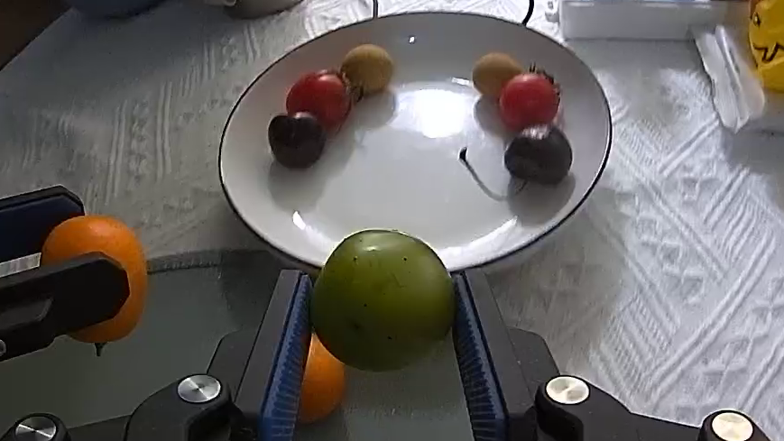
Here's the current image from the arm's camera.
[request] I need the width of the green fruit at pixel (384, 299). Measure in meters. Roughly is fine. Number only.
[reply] 0.03
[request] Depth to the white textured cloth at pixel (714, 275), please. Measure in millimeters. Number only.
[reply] 191
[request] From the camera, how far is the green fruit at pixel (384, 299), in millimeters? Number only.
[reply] 110
